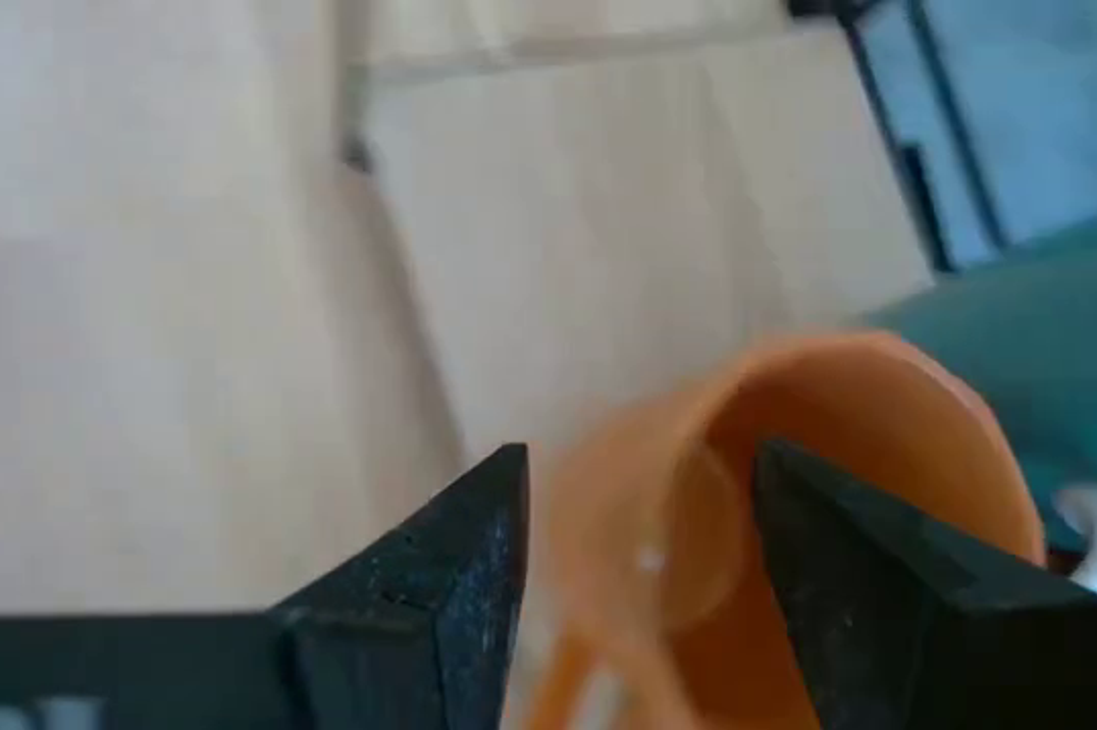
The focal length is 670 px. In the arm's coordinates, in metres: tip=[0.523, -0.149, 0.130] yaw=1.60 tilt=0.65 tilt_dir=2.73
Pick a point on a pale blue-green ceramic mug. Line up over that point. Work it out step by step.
Pale blue-green ceramic mug: pixel (1079, 329)
Going straight down, the gripper lands at: (490, 500)
Offset right in the picture ~ 0.097 m
Offset up in the picture ~ 0.032 m
Picture right, in the arm's axes = (cos(yaw), sin(yaw)) = (cos(1.60), sin(1.60)) = (-0.029, 1.000)
Picture up, in the arm's axes = (-sin(yaw), cos(yaw)) = (-1.000, -0.029)
Move = offset right * picture right + offset up * picture up = 0.097 * (-0.029, 1.000) + 0.032 * (-1.000, -0.029) = (-0.035, 0.096) m
Goal = tip + move = (0.523, -0.149) + (-0.035, 0.096) = (0.488, -0.053) m
Length of the move = sqrt((-0.035)**2 + 0.096**2) = 0.102 m
Lined up before moving (within 0.02 m)? 0.102 >= 0.02, so no
